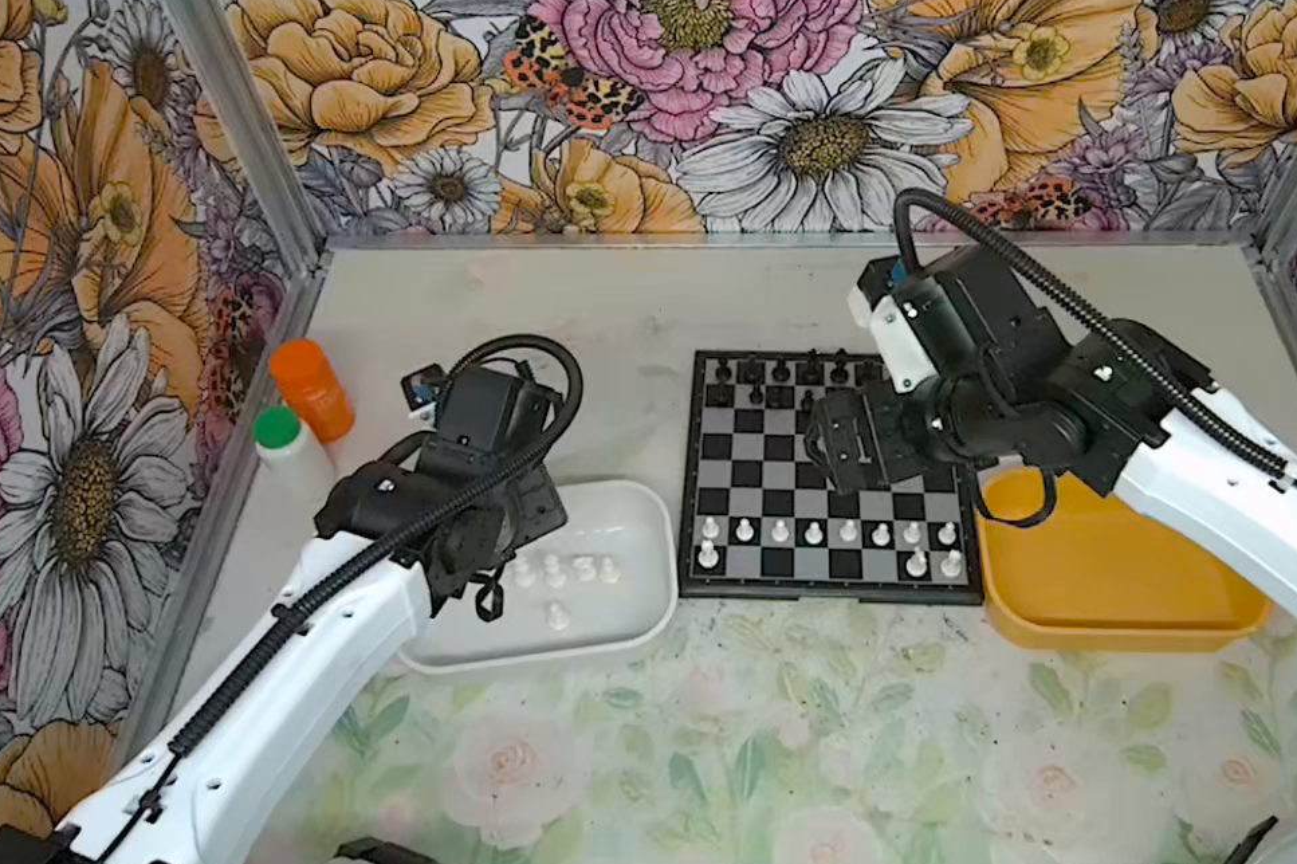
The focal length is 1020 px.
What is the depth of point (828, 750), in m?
0.86
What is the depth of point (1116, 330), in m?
0.54
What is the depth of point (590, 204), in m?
1.26
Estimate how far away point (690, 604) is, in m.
0.94
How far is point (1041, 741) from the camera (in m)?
0.86
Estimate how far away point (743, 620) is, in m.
0.93
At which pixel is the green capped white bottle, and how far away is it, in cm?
(287, 462), 95.2 cm
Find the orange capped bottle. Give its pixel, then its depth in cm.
(303, 369), 98.7 cm
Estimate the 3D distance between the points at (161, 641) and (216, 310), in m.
0.34
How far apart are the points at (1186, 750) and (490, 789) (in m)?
0.58
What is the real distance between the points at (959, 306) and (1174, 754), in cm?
52.1
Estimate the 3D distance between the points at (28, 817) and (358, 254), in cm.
66.9
